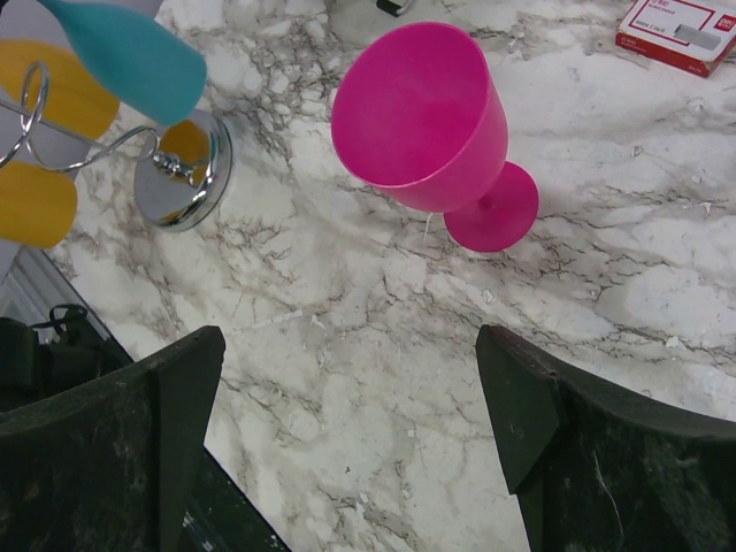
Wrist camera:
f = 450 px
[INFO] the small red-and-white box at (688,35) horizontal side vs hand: right
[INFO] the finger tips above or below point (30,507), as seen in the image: above
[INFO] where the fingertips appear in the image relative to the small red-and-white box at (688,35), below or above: below
